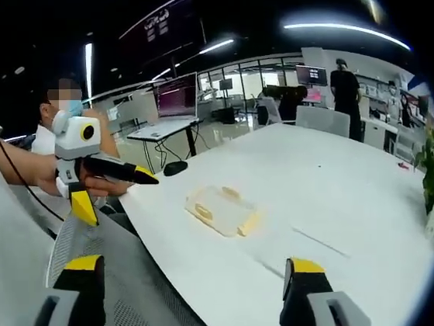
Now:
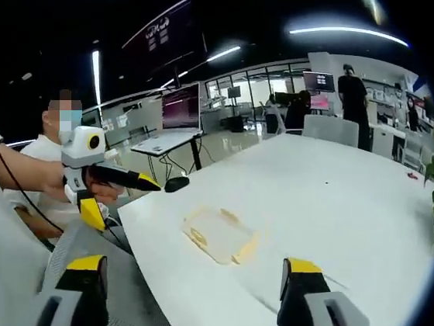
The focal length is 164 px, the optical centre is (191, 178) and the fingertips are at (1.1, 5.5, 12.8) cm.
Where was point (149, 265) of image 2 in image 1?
[155, 243]
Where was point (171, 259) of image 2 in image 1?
[177, 235]
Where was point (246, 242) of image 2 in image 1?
[249, 215]
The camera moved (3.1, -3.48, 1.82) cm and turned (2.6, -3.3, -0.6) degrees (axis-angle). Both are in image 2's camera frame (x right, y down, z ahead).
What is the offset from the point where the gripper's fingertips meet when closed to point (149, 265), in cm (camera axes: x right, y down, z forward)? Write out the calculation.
Same point in image 1: (155, 243)
Lens distortion: too large to triangulate
Estimated depth ≈ 31.8 cm
Right of the camera ≈ -9.2 cm
Down from the camera ≈ 19.2 cm
Offset = (right, down, depth) - fingertips = (-9.2, 19.2, 31.8) - (1.1, 5.5, 12.8) = (-10.3, 13.7, 19.0) cm
Is that point where the fingertips would close? no
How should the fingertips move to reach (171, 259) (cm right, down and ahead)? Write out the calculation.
Same point in image 1: (177, 235)
Lens distortion: too large to triangulate
Estimated depth ≈ 32.6 cm
Right of the camera ≈ -4.3 cm
Down from the camera ≈ 17.6 cm
Offset = (right, down, depth) - fingertips = (-4.3, 17.6, 32.6) - (1.1, 5.5, 12.8) = (-5.4, 12.1, 19.8) cm
Is that point where the fingertips would close? no
